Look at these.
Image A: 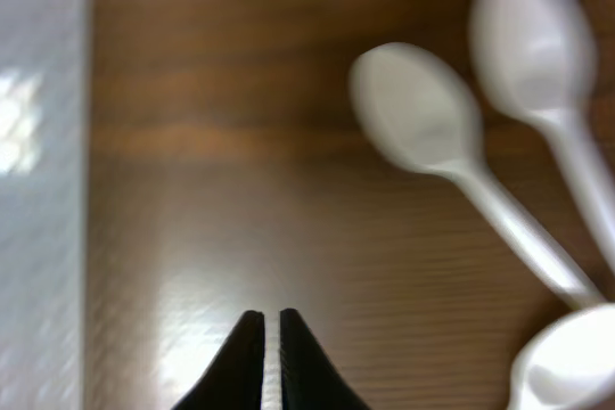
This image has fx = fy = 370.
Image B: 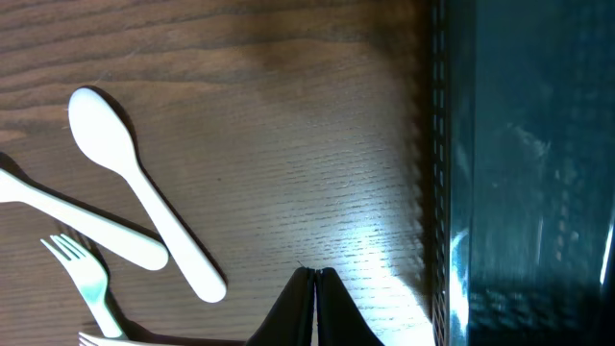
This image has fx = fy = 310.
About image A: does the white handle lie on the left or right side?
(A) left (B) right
(B) right
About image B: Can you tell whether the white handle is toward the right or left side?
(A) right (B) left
(B) left
